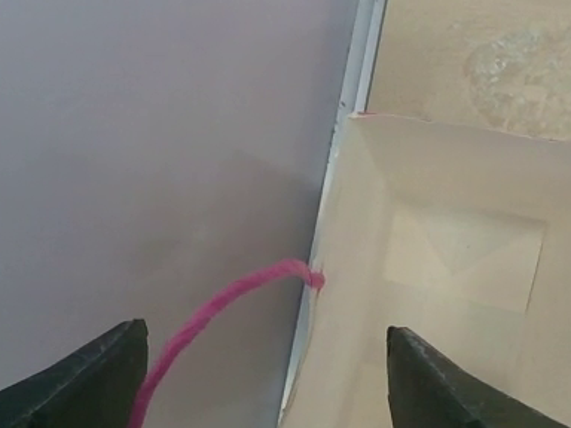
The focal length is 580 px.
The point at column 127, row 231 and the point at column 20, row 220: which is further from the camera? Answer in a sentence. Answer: It would be the point at column 127, row 231.
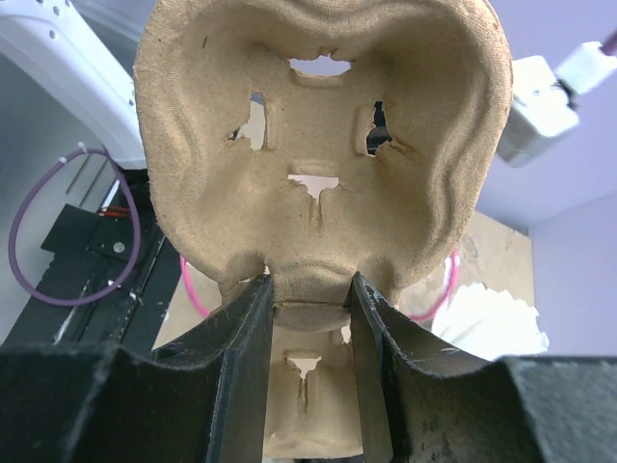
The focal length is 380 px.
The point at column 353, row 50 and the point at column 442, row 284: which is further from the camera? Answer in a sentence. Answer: It would be the point at column 442, row 284.
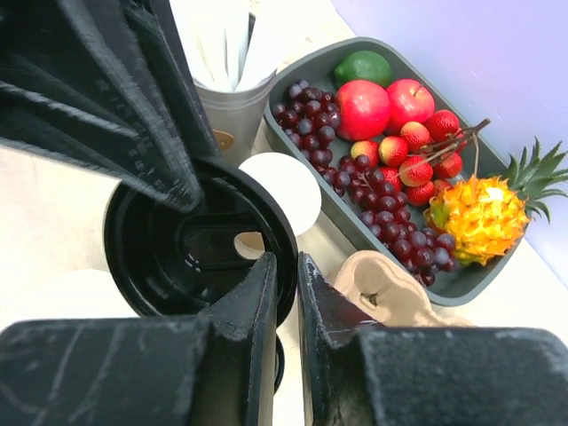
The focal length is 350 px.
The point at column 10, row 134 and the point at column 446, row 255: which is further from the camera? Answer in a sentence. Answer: It would be the point at column 446, row 255.
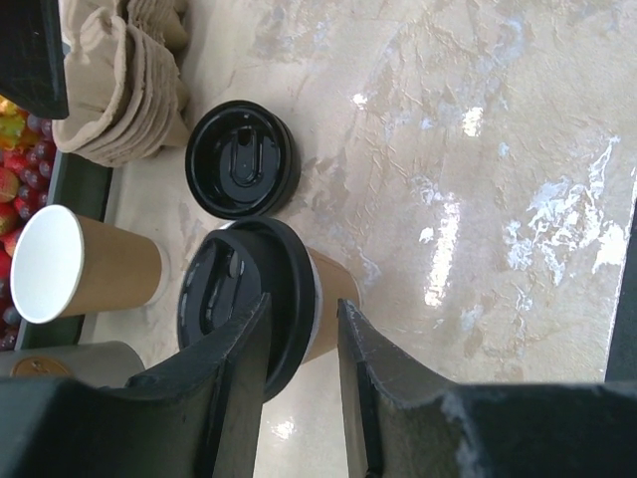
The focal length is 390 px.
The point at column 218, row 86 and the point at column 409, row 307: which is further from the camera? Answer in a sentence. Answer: It would be the point at column 218, row 86.
